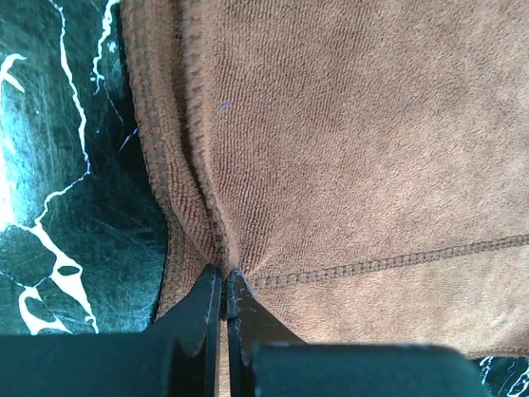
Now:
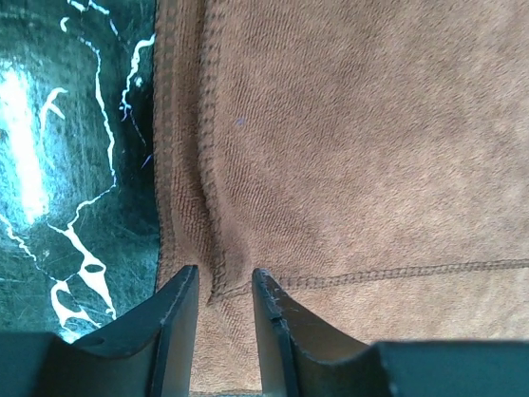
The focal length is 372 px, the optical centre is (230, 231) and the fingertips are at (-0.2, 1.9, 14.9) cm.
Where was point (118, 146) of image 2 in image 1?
[90, 125]
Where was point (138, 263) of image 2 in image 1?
[119, 262]
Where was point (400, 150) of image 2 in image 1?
[400, 127]
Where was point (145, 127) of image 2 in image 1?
[122, 103]
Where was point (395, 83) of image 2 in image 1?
[392, 51]
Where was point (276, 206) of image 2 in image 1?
[269, 198]
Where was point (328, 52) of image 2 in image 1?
[318, 19]
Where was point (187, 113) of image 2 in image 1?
[171, 97]
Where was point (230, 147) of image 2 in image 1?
[212, 135]
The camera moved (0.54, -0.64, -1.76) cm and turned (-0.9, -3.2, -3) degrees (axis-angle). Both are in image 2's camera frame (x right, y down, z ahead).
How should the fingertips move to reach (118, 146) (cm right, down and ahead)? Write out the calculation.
In image 1: (90, 125)
Lens distortion: small
Without the rotation = (90, 125) rotated by (0.9, 3.2, 3) degrees = (118, 114)
Disparity in y = 114 - 146 = -32 px
Pixels from centre = 114 - 231 = -117 px
Depth = (focal length * move down - pixels from centre * move ahead) / disparity = (372 * (-0.64) - (-117) * (-1.76)) / (-32) = (-238.08 - 205.92) / (-32) = -444 / (-32) = 13.9 cm
Right of the camera = (x - centre x) * depth / focal length = (118 - 230) * 13.9 / 372 = -4.2 cm
Down from the camera = (y - centre y) * depth / focal length = (146 - 231) * 13.9 / 372 = -3.2 cm
Offset = (right, down, depth) - fingertips = (-4.2, -3.2, 13.9) - (-0.2, 1.9, 14.9) = (-4.0, -5.1, -1.0) cm
Between the fingers? no
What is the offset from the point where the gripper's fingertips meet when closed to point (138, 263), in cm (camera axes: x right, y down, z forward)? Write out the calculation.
In image 1: (119, 262)
Lens distortion: small
Without the rotation = (119, 262) rotated by (0.9, 3.2, 3) degrees = (140, 250)
Disparity in y = 250 - 263 = -13 px
Pixels from centre = 250 - 231 = 19 px
Depth = (focal length * move down - pixels from centre * move ahead) / disparity = (372 * (-0.64) - 19 * (-1.76)) / (-13) = (-238.08 - (-33.44)) / (-13) = -204.64 / (-13) = 15.7 cm
Right of the camera = (x - centre x) * depth / focal length = (138 - 230) * 15.7 / 372 = -3.9 cm
Down from the camera = (y - centre y) * depth / focal length = (263 - 231) * 15.7 / 372 = 1.4 cm
Offset = (right, down, depth) - fingertips = (-3.9, 1.4, 15.7) - (-0.2, 1.9, 14.9) = (-3.7, -0.5, 0.8) cm
Between the fingers? maybe
